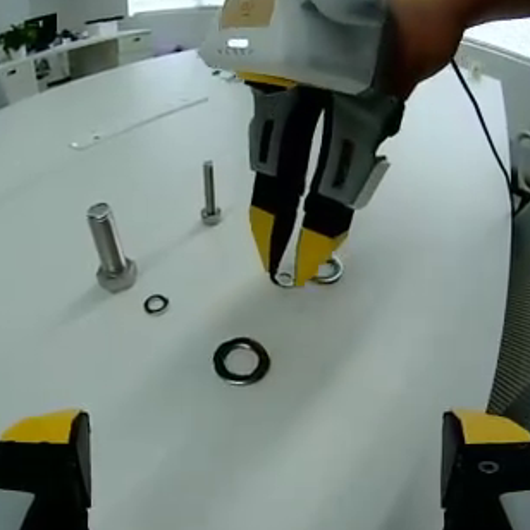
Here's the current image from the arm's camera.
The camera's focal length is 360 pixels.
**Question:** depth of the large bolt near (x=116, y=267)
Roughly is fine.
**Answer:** 27 cm

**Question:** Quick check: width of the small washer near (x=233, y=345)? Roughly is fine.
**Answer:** 4 cm

